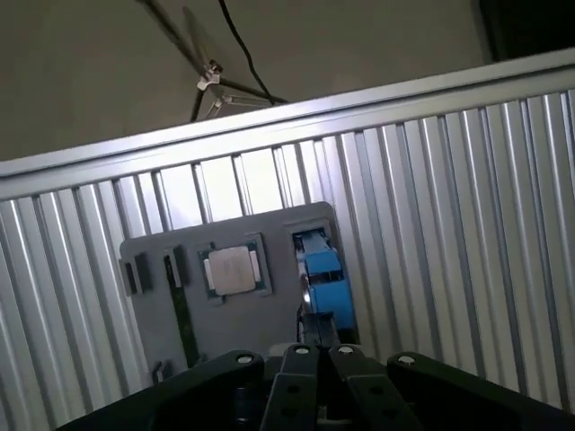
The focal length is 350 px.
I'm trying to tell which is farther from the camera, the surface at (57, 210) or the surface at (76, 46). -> the surface at (76, 46)
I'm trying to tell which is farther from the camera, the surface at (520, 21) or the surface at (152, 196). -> the surface at (520, 21)
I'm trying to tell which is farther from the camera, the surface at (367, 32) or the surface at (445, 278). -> the surface at (367, 32)
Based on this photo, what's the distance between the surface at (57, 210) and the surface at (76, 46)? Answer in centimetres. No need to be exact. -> about 103 cm
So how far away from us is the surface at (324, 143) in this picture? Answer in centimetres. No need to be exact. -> about 34 cm
